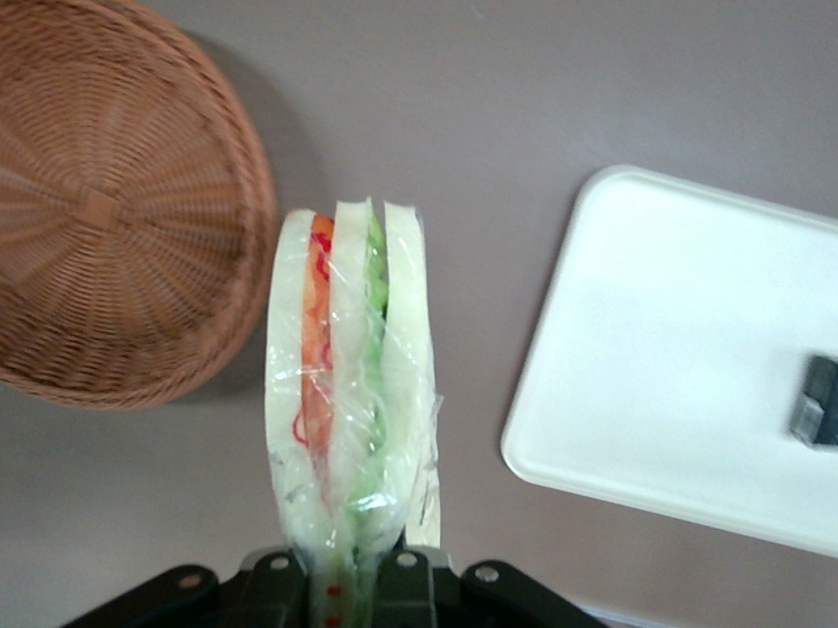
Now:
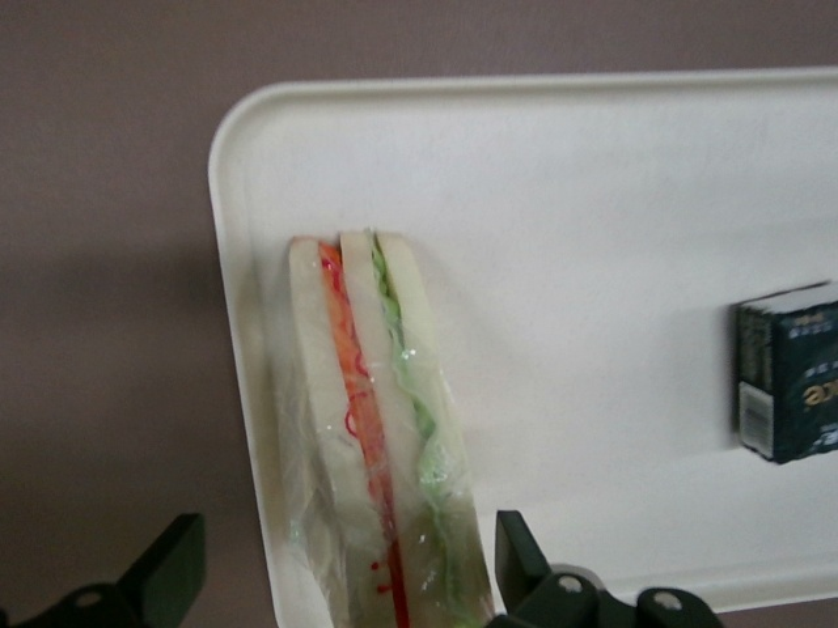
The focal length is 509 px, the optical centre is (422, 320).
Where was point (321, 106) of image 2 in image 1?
[643, 182]
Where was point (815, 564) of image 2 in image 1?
[811, 530]
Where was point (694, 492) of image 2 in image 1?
[754, 457]
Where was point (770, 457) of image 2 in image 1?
[811, 443]
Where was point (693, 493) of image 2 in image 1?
[753, 457]
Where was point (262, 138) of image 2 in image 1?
[608, 188]
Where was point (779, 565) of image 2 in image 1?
[789, 522]
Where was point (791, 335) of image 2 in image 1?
out of view
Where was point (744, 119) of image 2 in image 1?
out of view
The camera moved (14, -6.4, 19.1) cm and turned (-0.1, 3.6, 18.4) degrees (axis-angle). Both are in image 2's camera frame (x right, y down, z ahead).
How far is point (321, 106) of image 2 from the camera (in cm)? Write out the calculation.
Match in image 1: (643, 182)
Lens distortion: small
Corrected for the turn = (643, 182) rotated by (0.1, -3.6, -18.4) degrees = (553, 128)
Disparity in x = 553 − 321 = 232 px
Pixels from centre = 553 − 422 = 131 px
Depth = (focal length × move right − pixels from centre × move ahead) / disparity = (509 × 14 − 131 × 19.1) / 232 = (7126 − 2502.1) / 232 = 4623.9 / 232 = 19.9 cm
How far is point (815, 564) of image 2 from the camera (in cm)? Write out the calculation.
Match in image 1: (811, 530)
Lens distortion: small
Corrected for the turn = (811, 530) rotated by (0.1, -3.6, -18.4) degrees = (806, 397)
Disparity in y = 397 − 564 = -167 px
Pixels from centre = 397 − 320 = 77 px
Depth = (focal length × move down − pixels from centre × move ahead) / disparity = (509 × (-6.4) − 77 × 19.1) / (-167) = (-3257.6 − 1470.7) / (-167) = -4728.3 / (-167) = 28.3 cm
